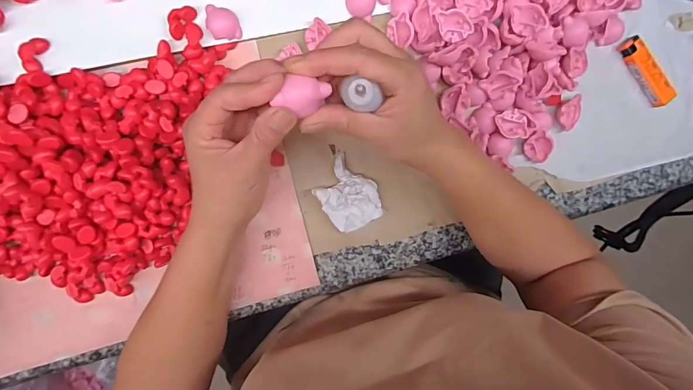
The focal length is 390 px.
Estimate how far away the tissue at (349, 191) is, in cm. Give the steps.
Endpoints: (333, 166), (383, 213)
True span ≈ 6.8 cm
Apparent span = √((383 - 333)² + (213 - 166)²) = 69 px
Depth = focal length × true span / apparent span = 390 × 6.8 / 69 = 38.4 cm
